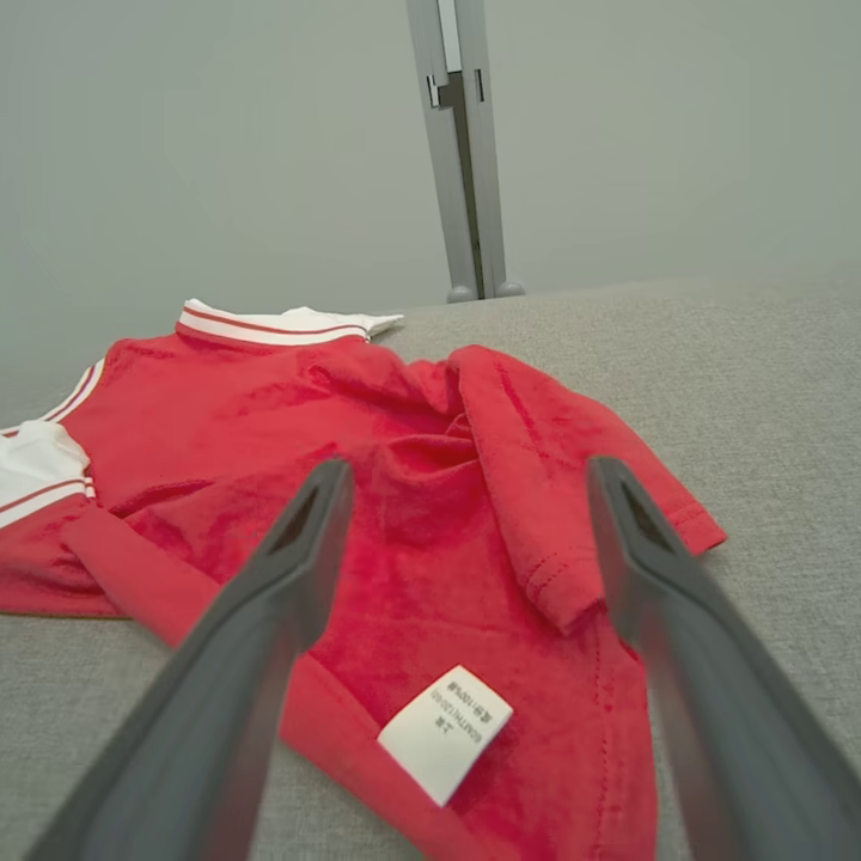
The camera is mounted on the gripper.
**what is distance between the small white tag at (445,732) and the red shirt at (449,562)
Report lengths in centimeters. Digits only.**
5.8

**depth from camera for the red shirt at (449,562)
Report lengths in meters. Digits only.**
0.206

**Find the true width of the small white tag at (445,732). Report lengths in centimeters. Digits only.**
3.1

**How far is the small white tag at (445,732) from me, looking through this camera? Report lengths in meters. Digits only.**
0.161

